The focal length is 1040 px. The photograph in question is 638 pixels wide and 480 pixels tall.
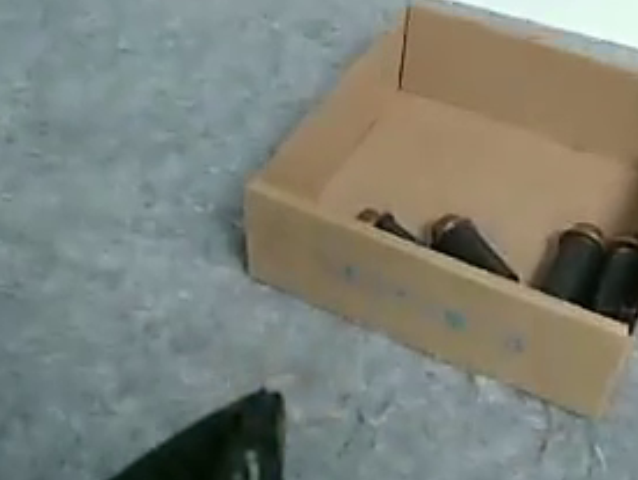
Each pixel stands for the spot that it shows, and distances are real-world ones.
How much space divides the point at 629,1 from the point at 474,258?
22.4 cm

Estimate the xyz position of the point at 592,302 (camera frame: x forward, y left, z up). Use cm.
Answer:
(38.8, -10.3, -2.4)

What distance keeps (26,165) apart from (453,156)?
0.18 m

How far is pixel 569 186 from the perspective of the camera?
1.451 ft

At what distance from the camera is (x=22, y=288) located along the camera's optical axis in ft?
1.32

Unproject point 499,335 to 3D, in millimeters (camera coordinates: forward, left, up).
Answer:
(363, -63, -33)

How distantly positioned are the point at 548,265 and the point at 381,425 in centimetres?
9.9

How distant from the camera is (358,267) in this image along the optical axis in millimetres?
379

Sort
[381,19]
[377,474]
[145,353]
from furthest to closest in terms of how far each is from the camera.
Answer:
[381,19] → [145,353] → [377,474]

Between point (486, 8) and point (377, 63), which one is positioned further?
point (486, 8)

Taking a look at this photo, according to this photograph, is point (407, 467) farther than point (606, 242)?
No

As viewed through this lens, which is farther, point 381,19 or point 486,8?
point 486,8

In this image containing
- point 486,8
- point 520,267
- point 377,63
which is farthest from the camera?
point 486,8

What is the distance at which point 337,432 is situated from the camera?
1.183 feet

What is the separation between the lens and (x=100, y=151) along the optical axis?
0.46m

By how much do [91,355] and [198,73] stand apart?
0.17 metres

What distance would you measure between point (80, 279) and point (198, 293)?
0.05 m

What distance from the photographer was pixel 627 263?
398 millimetres

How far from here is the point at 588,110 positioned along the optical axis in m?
0.47

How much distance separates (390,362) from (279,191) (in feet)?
0.24

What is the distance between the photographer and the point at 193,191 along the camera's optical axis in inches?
17.32

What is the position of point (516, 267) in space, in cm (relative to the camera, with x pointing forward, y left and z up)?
(41.1, -7.8, -1.1)

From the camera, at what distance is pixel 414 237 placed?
40.8 centimetres
